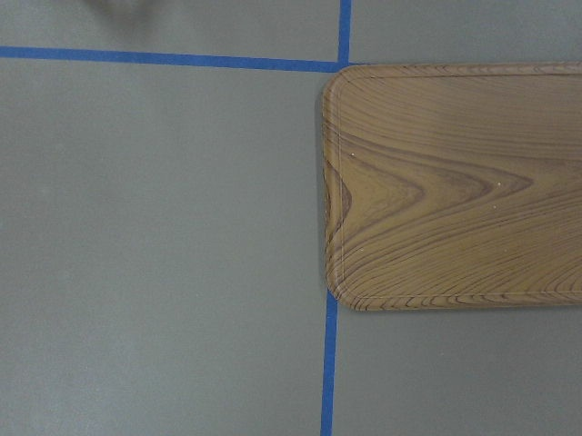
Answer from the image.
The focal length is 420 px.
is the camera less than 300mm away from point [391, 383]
no
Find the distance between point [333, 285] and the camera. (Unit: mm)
roughly 371mm
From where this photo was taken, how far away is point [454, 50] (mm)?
roughly 383mm
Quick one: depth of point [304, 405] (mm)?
roughly 378mm
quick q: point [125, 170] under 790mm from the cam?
yes
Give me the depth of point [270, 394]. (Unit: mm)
roughly 378mm
